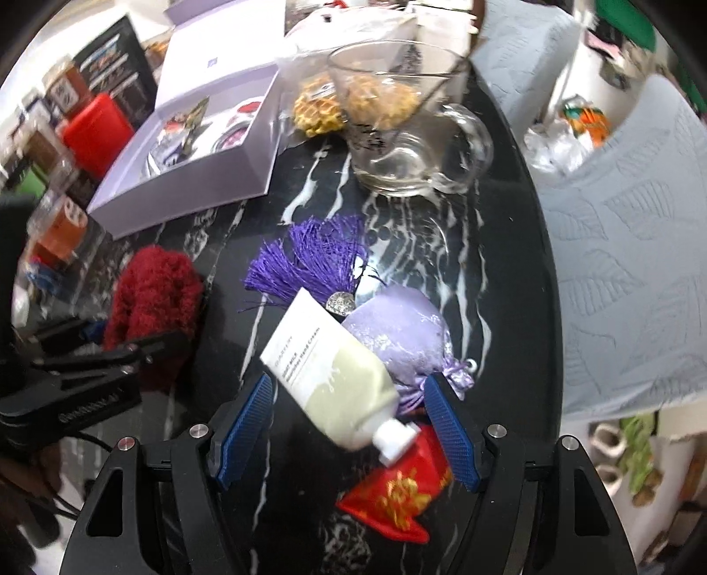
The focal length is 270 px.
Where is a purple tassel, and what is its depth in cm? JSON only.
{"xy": [320, 264], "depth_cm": 18.3}
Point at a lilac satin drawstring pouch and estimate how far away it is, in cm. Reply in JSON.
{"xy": [398, 324], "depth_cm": 12.8}
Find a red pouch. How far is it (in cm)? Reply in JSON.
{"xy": [389, 500], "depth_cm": 9.8}
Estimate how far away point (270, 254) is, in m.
0.191
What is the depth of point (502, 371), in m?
0.146
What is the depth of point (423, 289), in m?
0.171
